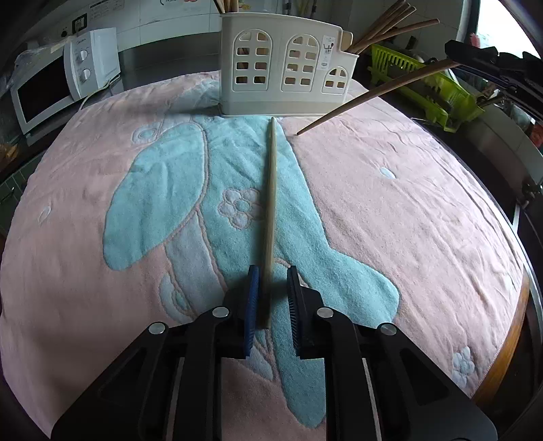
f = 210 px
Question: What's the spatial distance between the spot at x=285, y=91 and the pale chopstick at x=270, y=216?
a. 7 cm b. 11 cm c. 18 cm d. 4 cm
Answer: c

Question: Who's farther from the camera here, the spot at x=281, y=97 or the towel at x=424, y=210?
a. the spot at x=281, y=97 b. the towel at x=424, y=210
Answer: a

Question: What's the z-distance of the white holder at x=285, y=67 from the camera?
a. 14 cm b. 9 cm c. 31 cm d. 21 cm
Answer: d

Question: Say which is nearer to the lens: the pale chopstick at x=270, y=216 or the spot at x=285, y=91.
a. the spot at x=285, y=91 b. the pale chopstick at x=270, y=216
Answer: b

